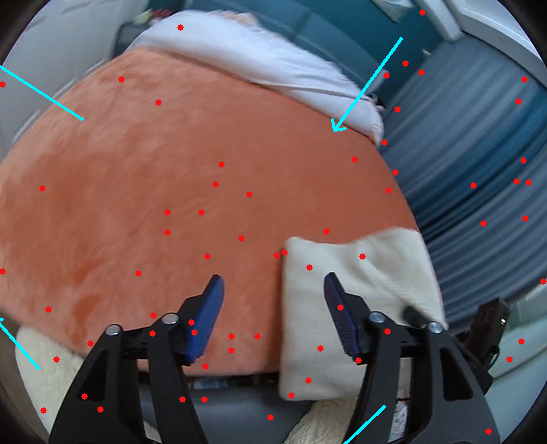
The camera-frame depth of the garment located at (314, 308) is twenty-seven centimetres.
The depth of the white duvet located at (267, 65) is seventy-nine centimetres.
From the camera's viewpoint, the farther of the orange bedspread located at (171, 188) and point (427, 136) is point (427, 136).
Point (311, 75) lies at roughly ninety-five centimetres from the camera.
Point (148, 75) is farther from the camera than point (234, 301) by eighteen centimetres.
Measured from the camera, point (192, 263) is thirty-one centimetres away.
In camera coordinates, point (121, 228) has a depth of twenty-six centimetres.
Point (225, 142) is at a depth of fifty centimetres.
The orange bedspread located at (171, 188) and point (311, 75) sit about one hundred five centimetres from each other.
